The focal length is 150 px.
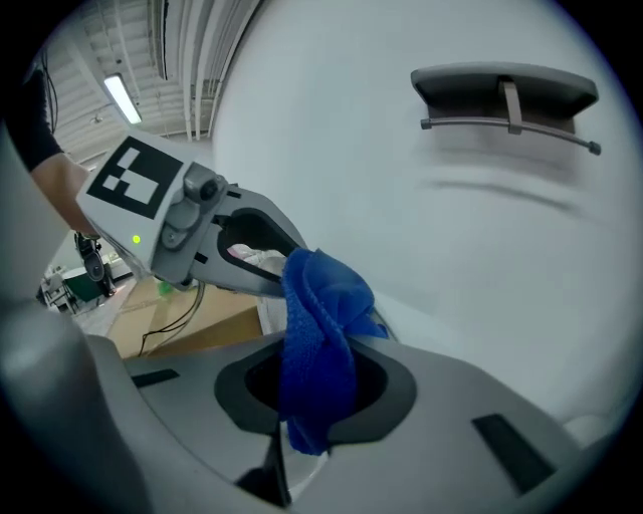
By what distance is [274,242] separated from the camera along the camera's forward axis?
163 millimetres

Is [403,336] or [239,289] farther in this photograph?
[403,336]

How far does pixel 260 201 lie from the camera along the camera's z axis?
15.0cm

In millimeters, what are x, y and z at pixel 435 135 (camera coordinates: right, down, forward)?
(222, -233, 205)

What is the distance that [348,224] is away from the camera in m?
0.45

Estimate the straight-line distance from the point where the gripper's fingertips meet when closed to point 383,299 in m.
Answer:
0.37

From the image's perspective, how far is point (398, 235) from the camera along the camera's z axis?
0.34 metres

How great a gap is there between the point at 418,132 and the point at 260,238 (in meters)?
0.36

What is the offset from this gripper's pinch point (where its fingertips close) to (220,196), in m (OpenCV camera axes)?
(-0.087, -0.109, 0.015)

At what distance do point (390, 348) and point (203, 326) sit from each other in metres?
0.42

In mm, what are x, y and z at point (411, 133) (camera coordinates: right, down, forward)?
(188, -256, 237)

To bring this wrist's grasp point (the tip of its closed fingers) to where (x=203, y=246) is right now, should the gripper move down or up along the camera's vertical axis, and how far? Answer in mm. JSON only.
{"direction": "up", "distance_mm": 60}

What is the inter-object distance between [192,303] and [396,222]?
25.28 inches

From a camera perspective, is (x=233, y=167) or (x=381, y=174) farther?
(x=233, y=167)

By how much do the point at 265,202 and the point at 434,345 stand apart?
498 millimetres

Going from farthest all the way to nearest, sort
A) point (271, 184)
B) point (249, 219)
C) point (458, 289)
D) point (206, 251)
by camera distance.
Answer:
point (271, 184)
point (458, 289)
point (249, 219)
point (206, 251)

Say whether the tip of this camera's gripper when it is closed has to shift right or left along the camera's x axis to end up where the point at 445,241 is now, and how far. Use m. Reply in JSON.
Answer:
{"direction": "right", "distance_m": 0.260}

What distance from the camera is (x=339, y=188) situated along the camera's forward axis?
0.43 meters

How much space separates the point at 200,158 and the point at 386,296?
4.20 meters

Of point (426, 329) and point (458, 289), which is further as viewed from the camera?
point (426, 329)

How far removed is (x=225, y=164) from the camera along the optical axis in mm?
1639

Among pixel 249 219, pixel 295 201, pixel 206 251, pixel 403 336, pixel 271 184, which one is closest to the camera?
pixel 206 251

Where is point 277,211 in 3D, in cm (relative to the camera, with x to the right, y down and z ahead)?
(-4.8, -4.9, 16.1)

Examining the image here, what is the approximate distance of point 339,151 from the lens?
0.39m

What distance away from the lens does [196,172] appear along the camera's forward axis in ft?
0.29

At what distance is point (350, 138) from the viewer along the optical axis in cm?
34.9

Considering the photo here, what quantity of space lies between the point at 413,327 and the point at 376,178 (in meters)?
0.41
